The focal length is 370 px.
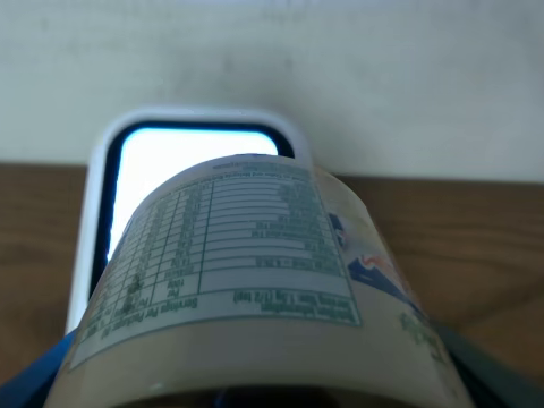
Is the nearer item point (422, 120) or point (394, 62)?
point (394, 62)

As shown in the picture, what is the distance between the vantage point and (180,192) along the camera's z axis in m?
0.083

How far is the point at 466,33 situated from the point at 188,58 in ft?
0.396

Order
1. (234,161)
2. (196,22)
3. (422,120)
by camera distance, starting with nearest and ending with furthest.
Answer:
(234,161) < (196,22) < (422,120)

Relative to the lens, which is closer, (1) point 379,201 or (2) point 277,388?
(2) point 277,388

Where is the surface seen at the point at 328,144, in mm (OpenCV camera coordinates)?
(33, -35, 219)

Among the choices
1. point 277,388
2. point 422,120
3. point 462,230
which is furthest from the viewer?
point 462,230

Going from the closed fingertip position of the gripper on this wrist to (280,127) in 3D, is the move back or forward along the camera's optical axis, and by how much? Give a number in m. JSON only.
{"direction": "forward", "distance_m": 0.052}

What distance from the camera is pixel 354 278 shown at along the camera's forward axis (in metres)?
0.064

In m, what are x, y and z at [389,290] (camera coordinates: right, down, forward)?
(0.021, 0.015, 0.067)

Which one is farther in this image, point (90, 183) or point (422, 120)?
point (422, 120)

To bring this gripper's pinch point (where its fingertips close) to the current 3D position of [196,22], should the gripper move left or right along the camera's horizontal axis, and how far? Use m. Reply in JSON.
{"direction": "left", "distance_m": 0.025}

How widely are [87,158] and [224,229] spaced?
0.640 ft

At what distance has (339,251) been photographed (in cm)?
6.8

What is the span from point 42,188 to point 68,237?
42 mm

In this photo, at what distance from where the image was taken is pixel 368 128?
0.207 m

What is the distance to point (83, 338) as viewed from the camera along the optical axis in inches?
2.45

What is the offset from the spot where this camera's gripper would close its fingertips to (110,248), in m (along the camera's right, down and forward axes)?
(-0.050, -0.018, 0.033)

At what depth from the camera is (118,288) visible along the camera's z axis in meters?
0.066

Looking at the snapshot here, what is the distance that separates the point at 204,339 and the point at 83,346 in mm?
24

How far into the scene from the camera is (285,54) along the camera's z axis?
0.167 metres

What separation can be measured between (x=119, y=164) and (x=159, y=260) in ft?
0.275

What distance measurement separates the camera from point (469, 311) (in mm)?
207

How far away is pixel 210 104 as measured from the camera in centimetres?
18.9

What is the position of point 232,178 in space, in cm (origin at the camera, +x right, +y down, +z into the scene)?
(-0.9, -0.6, 8.2)

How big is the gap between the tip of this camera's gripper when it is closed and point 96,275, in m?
0.061

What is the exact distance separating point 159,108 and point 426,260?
17.1 cm
